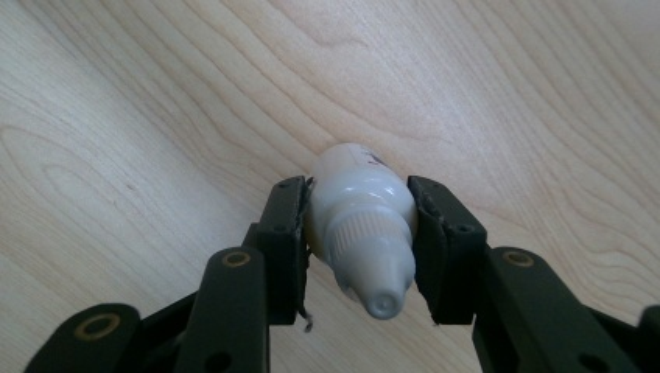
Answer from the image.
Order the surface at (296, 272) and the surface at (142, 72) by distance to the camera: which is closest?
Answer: The surface at (296, 272).
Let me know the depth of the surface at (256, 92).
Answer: Around 13.5 centimetres.
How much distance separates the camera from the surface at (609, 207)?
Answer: Around 15.0 centimetres.
